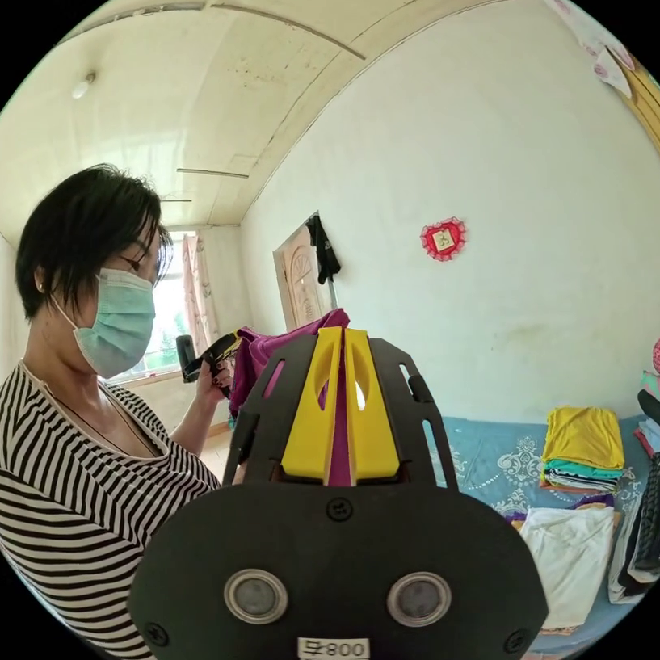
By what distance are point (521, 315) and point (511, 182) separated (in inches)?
33.34

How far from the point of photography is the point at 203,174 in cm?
301.6

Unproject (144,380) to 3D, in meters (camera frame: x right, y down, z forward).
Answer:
(-2.946, 0.764, 2.838)

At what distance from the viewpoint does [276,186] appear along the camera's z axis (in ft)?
11.381

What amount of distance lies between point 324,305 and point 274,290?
1.454 metres

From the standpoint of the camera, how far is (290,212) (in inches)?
122.81

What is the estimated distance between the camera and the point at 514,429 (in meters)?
1.044

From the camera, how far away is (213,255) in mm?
4515

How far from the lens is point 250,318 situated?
468.4 cm

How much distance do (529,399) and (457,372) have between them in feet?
1.745

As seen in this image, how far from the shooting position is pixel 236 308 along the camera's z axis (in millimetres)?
4561

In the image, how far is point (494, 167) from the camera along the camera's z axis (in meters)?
1.016

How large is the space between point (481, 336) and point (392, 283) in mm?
835

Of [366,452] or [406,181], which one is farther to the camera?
[406,181]

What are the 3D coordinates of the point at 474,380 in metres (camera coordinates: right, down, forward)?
(0.974, 0.338, 1.323)

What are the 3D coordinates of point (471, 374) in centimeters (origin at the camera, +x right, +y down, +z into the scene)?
(95.5, 29.6, 134.1)

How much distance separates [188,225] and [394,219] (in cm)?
476.9

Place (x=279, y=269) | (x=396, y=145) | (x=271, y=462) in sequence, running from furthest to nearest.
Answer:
1. (x=279, y=269)
2. (x=396, y=145)
3. (x=271, y=462)

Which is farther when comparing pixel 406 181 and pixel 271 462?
pixel 406 181

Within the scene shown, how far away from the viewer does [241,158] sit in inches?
118.60

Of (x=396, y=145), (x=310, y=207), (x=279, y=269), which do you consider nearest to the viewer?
(x=396, y=145)

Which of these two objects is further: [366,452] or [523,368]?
[523,368]

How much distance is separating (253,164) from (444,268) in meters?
3.727
